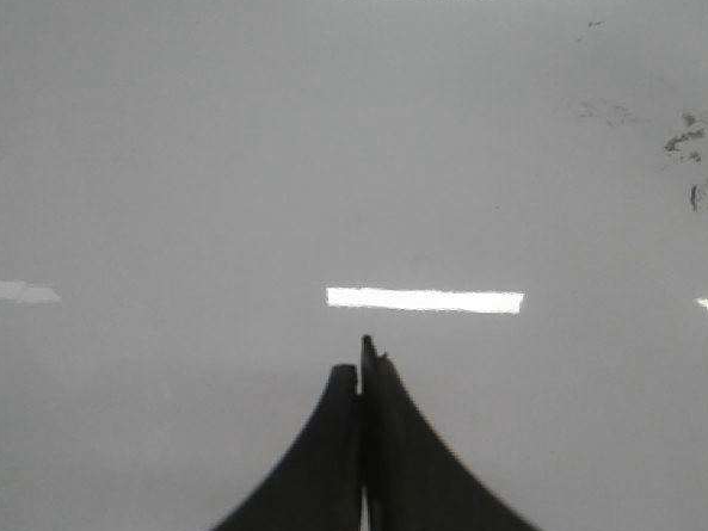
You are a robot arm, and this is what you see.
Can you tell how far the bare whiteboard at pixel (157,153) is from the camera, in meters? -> Along the camera's viewing axis, the bare whiteboard at pixel (157,153) is 0.35 meters out.
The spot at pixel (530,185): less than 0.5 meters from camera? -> Yes
